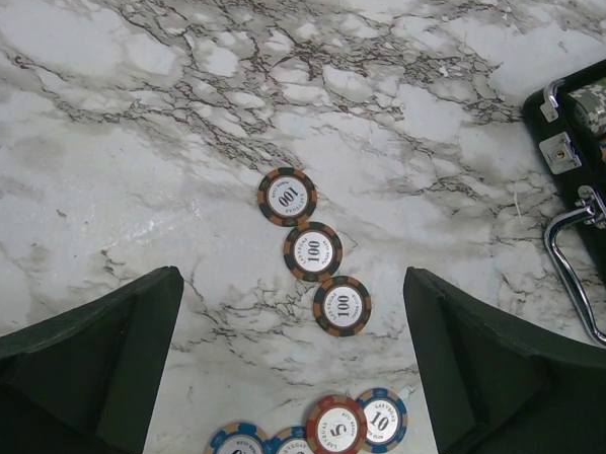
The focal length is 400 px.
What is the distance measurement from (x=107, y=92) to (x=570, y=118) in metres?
0.322

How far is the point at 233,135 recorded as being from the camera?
0.264m

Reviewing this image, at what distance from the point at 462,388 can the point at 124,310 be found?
8.8 centimetres

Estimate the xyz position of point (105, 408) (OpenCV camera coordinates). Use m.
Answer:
(-0.048, 0.044, 0.095)

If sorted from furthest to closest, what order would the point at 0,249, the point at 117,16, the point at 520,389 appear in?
the point at 117,16 > the point at 0,249 > the point at 520,389

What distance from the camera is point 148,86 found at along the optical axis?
25.6 centimetres

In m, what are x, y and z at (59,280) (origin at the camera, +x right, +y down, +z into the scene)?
(-0.140, 0.031, 0.228)

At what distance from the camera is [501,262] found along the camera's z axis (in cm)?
29.7

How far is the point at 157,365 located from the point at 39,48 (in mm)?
226

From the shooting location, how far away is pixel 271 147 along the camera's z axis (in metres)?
0.269

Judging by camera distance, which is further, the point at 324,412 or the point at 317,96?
the point at 317,96

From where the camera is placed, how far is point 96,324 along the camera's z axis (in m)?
0.092

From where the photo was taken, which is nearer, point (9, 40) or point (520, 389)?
point (520, 389)

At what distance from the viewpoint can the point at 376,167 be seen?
0.285 metres

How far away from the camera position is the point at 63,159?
23.8 cm

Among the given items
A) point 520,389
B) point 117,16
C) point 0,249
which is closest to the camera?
point 520,389

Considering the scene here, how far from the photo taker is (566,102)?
28.6cm

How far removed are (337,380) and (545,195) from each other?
0.731ft

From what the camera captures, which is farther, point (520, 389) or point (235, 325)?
point (235, 325)

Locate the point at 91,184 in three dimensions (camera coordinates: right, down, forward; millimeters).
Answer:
(-127, -25, 240)

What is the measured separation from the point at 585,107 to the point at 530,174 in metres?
0.060

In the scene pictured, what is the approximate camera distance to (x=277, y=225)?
26.2 cm

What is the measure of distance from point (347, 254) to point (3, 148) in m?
0.218
